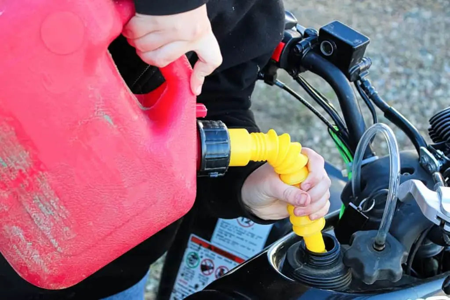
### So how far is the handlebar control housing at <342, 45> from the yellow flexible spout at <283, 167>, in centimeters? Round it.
Approx. 23 centimetres.

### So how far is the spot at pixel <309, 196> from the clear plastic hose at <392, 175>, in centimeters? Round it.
Approx. 9 centimetres.

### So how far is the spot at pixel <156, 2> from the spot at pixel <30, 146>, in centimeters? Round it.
Approx. 17 centimetres.

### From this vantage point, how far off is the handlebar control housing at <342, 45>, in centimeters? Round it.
Approx. 109 centimetres.

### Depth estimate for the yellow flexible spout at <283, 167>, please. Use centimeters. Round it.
Approx. 93 centimetres.

